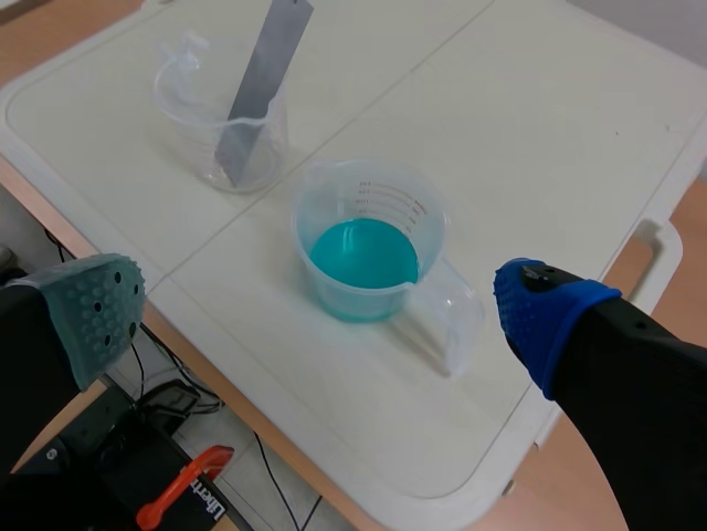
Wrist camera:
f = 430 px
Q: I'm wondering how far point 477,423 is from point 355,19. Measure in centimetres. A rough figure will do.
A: It's about 43 centimeters.
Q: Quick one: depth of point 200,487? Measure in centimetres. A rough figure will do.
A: It's roughly 44 centimeters from the lens.
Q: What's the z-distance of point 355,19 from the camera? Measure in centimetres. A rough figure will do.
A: 47 centimeters from the camera.
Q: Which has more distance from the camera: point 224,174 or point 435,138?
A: Point 435,138 is the farther one.
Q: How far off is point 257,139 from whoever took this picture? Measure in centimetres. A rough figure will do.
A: Estimated at 32 centimeters.
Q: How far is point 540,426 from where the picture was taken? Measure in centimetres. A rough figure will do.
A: Point 540,426 sits about 30 centimeters away.
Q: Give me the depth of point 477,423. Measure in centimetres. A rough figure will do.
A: Looks like 29 centimeters.
